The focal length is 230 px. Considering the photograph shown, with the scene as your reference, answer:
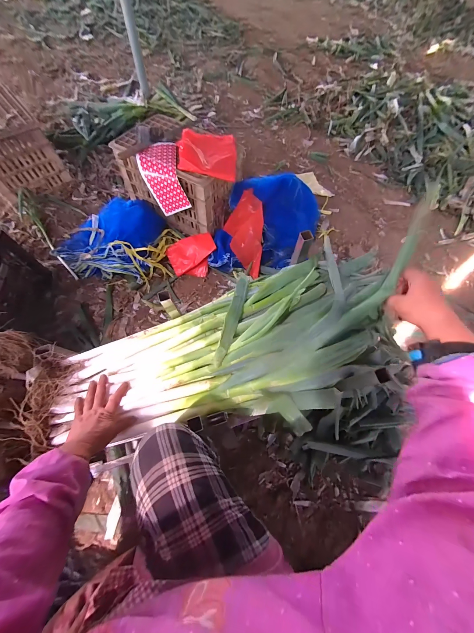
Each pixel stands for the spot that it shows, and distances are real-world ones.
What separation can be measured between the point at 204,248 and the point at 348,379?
78.5cm

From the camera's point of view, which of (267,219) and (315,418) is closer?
(315,418)

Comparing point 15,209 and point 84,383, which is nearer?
point 84,383

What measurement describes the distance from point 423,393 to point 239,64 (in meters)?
2.768

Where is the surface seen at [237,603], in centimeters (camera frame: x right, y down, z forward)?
(0.0, 27.8, 22.2)

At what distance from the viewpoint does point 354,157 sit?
1491 mm

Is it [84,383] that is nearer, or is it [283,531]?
[84,383]

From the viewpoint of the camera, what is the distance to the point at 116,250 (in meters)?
0.947

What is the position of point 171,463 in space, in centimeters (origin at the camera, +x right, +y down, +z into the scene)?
(-9.1, 20.2, 31.5)

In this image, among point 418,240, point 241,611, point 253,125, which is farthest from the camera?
point 253,125

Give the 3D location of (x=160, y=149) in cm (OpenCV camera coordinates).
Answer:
(-30.9, -67.3, 92.4)

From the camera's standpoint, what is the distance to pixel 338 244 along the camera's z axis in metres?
1.185

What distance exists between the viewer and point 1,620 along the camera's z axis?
8.64 inches

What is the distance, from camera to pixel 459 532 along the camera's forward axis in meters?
0.206

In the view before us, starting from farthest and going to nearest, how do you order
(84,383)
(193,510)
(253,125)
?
(253,125), (84,383), (193,510)

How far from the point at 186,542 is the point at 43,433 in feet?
1.309

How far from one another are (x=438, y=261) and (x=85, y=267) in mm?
1714

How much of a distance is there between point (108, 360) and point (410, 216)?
1670mm

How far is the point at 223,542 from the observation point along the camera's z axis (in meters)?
0.310

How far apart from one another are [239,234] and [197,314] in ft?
1.704

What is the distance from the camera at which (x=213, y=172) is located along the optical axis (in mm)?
876

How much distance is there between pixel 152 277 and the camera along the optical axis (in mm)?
1027

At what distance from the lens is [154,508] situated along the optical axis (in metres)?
0.300
